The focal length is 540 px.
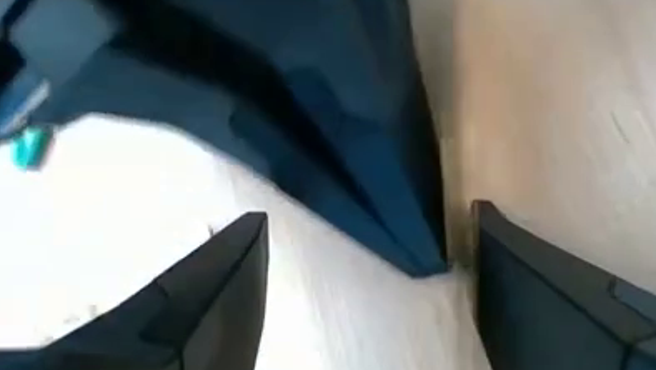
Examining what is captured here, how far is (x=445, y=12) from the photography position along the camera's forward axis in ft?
0.381

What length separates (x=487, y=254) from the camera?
3.74 inches

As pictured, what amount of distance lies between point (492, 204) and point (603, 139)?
0.075 feet

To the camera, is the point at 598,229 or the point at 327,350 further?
the point at 327,350

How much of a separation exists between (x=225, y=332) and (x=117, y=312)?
1.5cm

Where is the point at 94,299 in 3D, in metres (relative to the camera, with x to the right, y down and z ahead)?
(-0.078, 0.038, 0.181)

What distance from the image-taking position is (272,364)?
0.434 feet

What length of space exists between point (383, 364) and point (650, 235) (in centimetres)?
5.6

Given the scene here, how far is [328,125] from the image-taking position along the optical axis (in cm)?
10.4

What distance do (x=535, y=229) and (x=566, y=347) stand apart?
0.031 metres

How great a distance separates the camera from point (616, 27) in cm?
9.5

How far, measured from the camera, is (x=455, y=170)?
0.364 feet

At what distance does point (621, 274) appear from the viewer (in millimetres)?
91

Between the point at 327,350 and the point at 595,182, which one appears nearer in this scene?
the point at 595,182

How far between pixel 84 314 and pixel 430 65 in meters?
0.142

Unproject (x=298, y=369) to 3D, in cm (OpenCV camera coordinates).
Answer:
(-0.7, 4.2, 12.7)

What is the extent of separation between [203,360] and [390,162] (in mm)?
52

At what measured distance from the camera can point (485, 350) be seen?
0.324 ft

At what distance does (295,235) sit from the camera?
0.133 m

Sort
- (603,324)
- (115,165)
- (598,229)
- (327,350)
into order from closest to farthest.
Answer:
1. (603,324)
2. (598,229)
3. (327,350)
4. (115,165)

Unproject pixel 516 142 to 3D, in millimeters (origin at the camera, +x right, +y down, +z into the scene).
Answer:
(36, -8, 104)

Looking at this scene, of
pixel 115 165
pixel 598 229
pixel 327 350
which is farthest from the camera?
pixel 115 165
